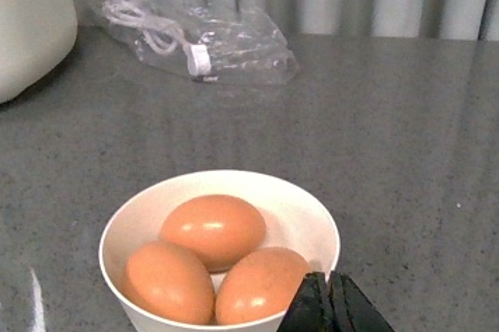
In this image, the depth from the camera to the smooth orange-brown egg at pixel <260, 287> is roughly 0.26 m.
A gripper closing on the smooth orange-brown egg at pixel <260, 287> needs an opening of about 0.05 m.
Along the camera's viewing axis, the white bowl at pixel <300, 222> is 0.31 m out.
